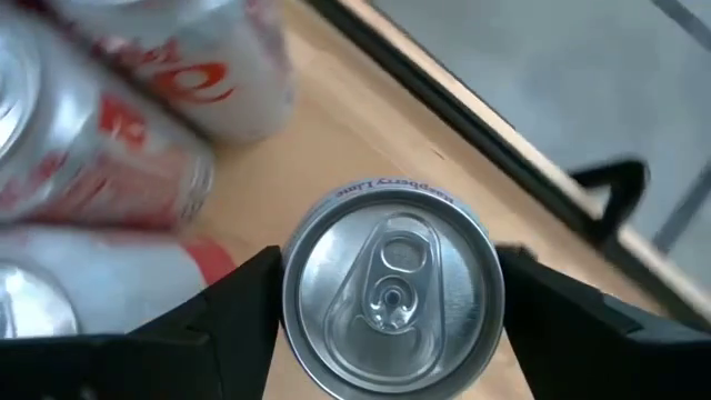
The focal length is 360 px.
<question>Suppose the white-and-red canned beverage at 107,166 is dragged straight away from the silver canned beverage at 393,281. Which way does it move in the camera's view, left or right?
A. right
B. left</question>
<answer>B</answer>
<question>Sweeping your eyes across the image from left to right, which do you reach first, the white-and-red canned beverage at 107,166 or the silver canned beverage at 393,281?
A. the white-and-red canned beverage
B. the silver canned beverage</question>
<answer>A</answer>
